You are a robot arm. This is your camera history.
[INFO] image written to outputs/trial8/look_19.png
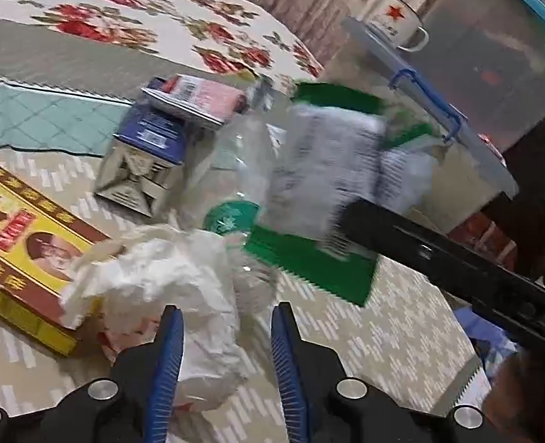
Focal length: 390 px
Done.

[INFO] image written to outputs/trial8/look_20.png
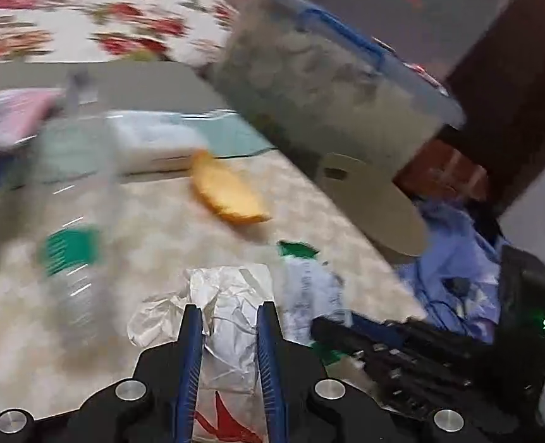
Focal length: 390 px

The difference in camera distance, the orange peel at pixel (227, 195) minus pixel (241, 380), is 23 centimeters.
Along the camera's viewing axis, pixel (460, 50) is 59 centimeters out.
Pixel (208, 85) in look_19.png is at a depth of 28 centimeters.
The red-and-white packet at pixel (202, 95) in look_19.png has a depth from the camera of 26 centimeters.
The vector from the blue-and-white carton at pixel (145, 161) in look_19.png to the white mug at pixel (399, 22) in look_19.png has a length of 63 centimeters.
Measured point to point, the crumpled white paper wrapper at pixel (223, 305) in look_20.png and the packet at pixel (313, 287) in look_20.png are 14 centimeters apart.
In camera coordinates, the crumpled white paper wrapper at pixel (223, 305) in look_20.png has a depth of 13 centimeters.
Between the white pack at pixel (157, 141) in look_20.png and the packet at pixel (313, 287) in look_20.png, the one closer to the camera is the packet.
